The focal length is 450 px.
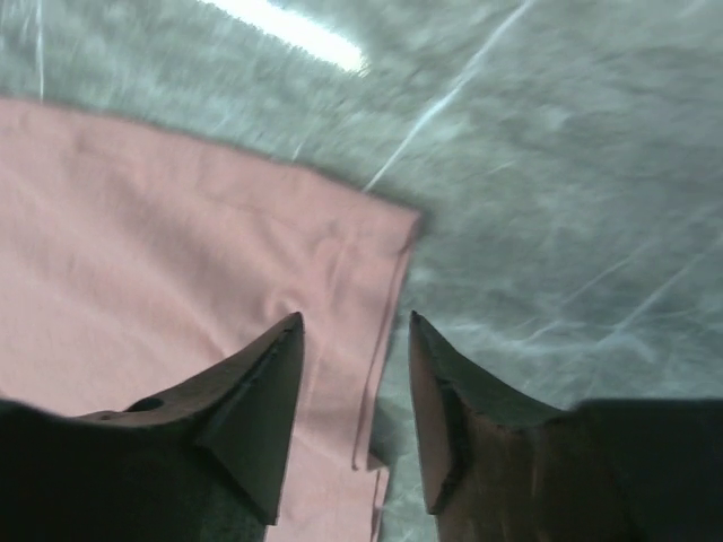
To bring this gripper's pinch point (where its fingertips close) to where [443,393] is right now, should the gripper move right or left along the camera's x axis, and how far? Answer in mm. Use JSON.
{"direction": "right", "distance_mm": 19}

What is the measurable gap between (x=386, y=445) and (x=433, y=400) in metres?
0.15

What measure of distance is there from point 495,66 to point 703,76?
2.70 inches

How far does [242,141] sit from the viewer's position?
0.610 ft

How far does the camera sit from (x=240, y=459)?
82mm

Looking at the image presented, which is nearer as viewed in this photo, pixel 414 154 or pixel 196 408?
pixel 196 408

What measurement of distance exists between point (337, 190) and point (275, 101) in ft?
0.14

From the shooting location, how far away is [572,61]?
15.4cm

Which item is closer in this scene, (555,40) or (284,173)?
(555,40)

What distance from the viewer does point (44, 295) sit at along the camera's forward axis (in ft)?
0.77

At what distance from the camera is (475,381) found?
0.09 m

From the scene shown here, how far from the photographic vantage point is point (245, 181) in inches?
7.51

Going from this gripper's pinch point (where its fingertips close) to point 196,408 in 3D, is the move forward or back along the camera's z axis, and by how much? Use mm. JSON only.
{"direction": "back", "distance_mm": 78}

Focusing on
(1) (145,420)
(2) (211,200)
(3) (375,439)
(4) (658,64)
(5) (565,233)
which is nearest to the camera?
(1) (145,420)

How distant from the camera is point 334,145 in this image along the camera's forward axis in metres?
0.18

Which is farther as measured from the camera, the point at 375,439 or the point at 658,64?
the point at 375,439

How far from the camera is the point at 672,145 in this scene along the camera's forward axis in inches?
6.19

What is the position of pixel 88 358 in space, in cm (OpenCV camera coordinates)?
(-15.7, 5.0, 24.5)

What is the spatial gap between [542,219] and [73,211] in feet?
0.70

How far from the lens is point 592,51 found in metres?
0.15

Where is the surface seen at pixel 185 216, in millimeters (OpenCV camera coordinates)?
(-84, -24, 202)

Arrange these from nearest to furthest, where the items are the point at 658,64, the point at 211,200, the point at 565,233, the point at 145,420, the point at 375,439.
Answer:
the point at 145,420
the point at 658,64
the point at 565,233
the point at 211,200
the point at 375,439

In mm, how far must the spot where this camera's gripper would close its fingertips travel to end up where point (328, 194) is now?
63

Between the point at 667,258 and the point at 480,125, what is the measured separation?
0.09 meters

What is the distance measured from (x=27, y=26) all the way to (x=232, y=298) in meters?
0.14

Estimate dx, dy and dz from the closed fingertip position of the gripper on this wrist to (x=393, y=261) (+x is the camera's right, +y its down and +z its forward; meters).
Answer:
(0.015, -0.021, 0.042)

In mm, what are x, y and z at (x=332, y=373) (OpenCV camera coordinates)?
(-18, 51, 218)
